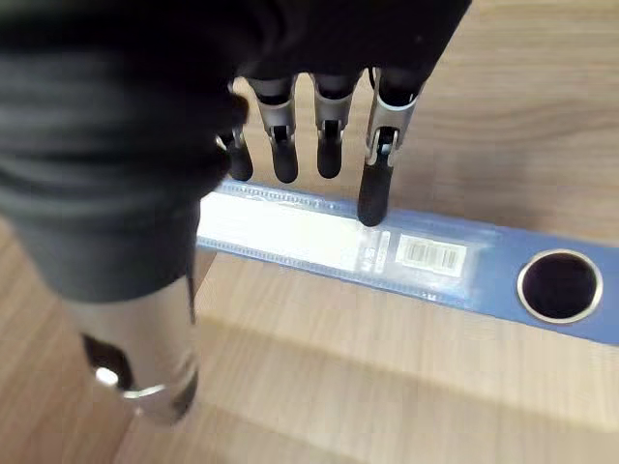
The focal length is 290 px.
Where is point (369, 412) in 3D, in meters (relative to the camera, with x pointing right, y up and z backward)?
(0.064, -0.158, -0.273)

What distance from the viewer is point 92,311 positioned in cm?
6.5

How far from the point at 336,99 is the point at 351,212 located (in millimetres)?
57

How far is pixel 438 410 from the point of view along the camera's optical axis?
0.261 metres

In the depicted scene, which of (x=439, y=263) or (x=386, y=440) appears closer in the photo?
(x=439, y=263)

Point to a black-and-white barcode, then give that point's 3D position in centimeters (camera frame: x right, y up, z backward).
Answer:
(432, 255), at (6.7, -0.6, -15.0)

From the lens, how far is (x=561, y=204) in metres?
0.207

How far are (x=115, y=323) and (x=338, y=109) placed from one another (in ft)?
0.432

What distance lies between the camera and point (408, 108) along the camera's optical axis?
115 millimetres

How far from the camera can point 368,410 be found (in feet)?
0.901

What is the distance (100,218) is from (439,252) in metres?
0.144

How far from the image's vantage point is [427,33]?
0.062m

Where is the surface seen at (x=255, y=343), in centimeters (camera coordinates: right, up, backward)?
(-5.0, -11.3, -32.9)

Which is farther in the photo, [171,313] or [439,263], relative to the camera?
[439,263]

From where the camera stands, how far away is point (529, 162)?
0.224m

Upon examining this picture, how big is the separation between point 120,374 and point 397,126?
0.127 metres

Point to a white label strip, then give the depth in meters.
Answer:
(280, 226), 0.173 meters

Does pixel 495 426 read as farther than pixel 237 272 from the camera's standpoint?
No

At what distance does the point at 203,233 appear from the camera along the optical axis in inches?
7.08
